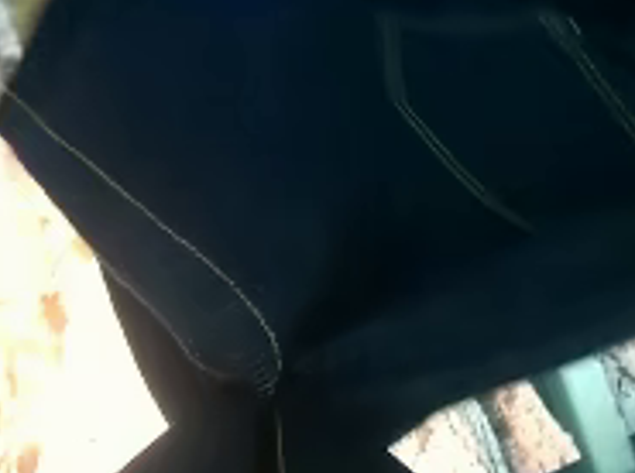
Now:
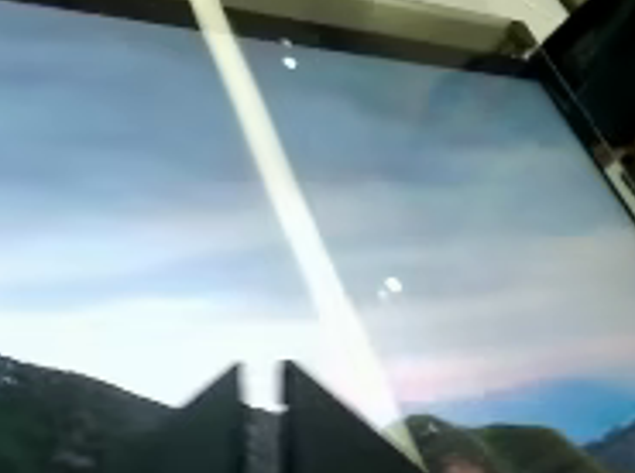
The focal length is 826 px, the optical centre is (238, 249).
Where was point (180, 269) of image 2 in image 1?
out of view
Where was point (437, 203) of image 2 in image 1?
out of view
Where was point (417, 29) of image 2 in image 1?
out of view
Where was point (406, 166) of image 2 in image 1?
out of view
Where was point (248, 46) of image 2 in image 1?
out of view
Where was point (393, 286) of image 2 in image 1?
out of view
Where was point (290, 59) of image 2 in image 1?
out of view
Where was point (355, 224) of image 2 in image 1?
out of view
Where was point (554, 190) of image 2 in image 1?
out of view
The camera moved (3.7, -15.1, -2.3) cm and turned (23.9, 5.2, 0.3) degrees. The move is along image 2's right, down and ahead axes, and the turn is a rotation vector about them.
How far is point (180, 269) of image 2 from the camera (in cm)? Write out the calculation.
Same point in image 1: out of view, so can't triangulate
Estimated depth ≈ 66.0 cm
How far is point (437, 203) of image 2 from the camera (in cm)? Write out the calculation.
Same point in image 1: out of view, so can't triangulate
Estimated depth ≈ 86.1 cm
